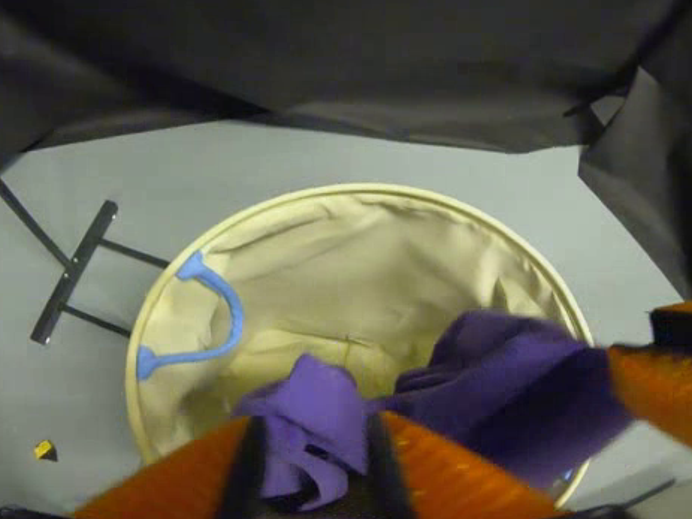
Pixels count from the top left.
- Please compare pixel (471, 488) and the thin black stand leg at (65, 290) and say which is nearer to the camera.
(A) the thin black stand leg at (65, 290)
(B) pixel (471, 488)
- B
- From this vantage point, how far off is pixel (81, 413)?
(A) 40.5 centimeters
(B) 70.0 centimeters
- B
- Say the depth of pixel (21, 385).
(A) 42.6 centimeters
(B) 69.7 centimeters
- B
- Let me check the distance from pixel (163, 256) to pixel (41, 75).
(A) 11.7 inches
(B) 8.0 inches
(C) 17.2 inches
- C
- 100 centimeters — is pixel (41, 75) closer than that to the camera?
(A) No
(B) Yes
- B
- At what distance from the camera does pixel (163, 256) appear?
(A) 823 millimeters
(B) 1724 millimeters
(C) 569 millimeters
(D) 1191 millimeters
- A
